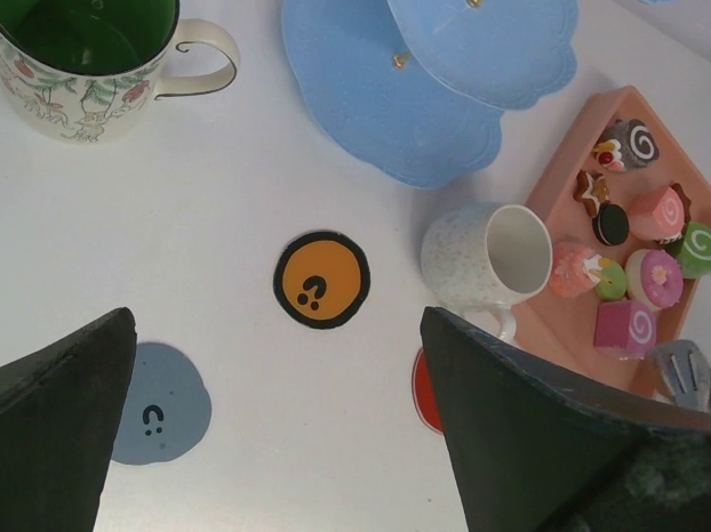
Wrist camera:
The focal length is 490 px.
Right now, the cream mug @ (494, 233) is 33.4 cm from the gripper tips.
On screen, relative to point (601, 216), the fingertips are lower.
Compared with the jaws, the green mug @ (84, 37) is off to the left.
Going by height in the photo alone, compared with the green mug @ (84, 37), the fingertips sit lower.
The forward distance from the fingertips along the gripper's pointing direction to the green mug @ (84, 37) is 26.7 cm.
